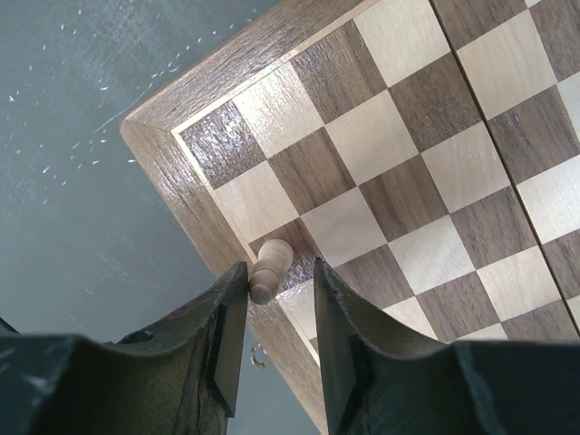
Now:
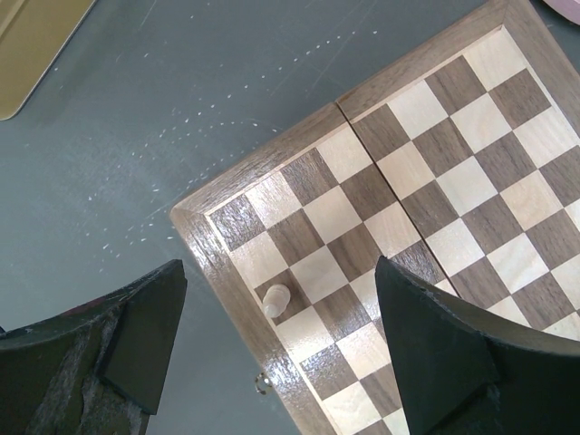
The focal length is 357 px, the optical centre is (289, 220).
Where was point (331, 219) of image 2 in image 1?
[369, 147]
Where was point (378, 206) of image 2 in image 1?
[448, 128]
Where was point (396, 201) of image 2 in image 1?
[480, 122]
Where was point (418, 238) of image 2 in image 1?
[505, 183]
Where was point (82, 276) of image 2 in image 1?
[22, 209]
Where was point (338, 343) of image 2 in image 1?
hidden
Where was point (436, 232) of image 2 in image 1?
[537, 175]
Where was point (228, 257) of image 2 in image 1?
[211, 198]
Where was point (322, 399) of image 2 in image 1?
hidden
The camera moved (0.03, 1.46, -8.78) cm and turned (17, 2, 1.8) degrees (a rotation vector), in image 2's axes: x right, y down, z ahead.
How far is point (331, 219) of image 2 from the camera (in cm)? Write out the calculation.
Match in image 1: (369, 147)
Lens distortion: small
Without the rotation = (369, 147) rotated by (-17, -2, -1.8) degrees = (354, 252)
Shift in y = 252 − 219 = 33 px
Pixels from centre = 252 − 220 = 32 px
Depth = (focal length × move down − pixels from centre × move ahead) / shift = (357 × 1.46 − 32 × (-8.78)) / 33 = (521.22 − (-280.96)) / 33 = 802.18 / 33 = 24.3 cm
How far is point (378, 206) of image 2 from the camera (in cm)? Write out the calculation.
Match in image 1: (448, 128)
Lens distortion: small
Without the rotation = (448, 128) rotated by (-17, -2, -1.8) degrees = (427, 232)
Shift in x = 427 − 378 = 49 px
Pixels from centre = 427 − 289 = 138 px
Depth = (focal length × move right − pixels from centre × move ahead) / shift = (357 × 0.03 − 138 × (-8.78)) / 49 = (10.71 − (-1211.64)) / 49 = 1222.35 / 49 = 24.9 cm
